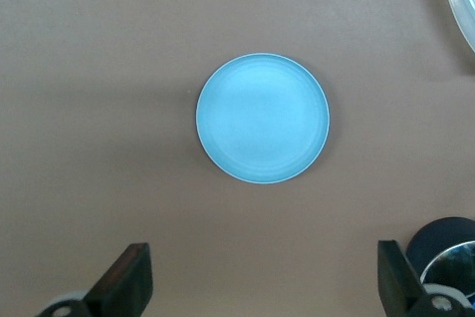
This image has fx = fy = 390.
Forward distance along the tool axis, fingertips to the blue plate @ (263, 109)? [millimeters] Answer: 439
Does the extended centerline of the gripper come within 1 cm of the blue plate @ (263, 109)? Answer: no
